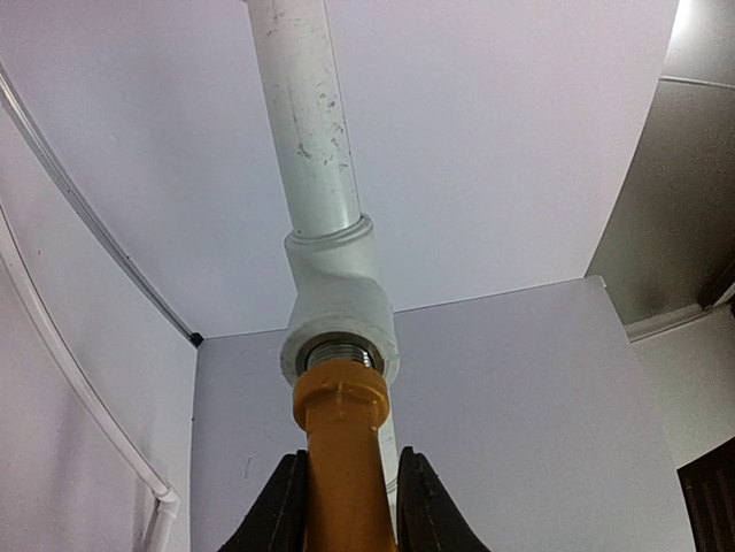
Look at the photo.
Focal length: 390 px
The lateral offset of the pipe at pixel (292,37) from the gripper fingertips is 2 cm left.
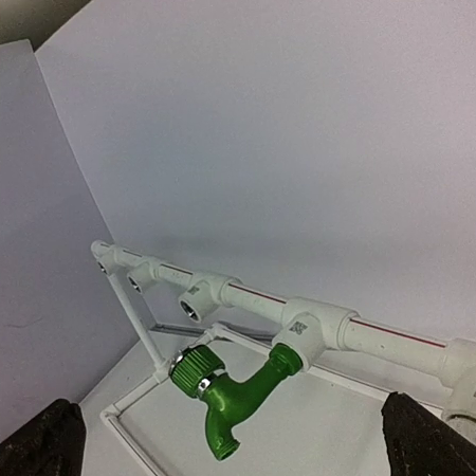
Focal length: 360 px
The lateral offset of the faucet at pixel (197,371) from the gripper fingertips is 3 cm left.
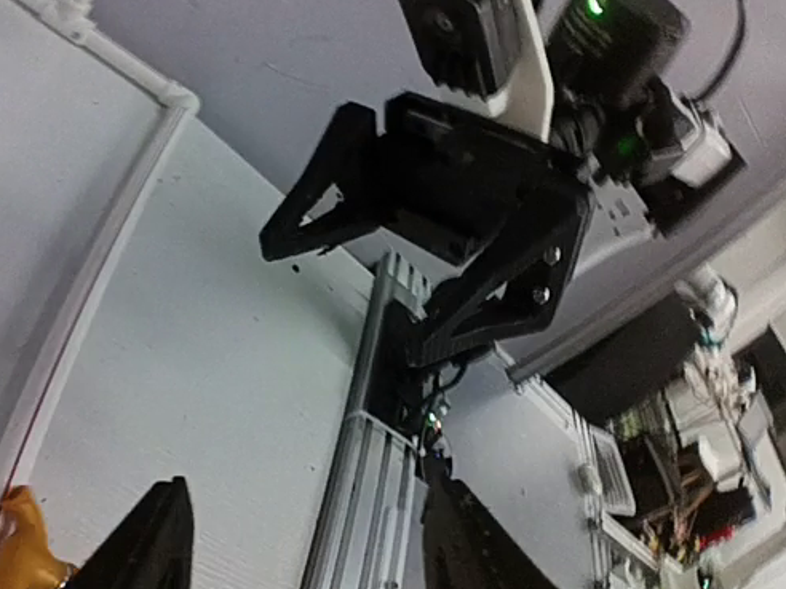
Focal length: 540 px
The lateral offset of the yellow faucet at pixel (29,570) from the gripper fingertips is 16 cm left.
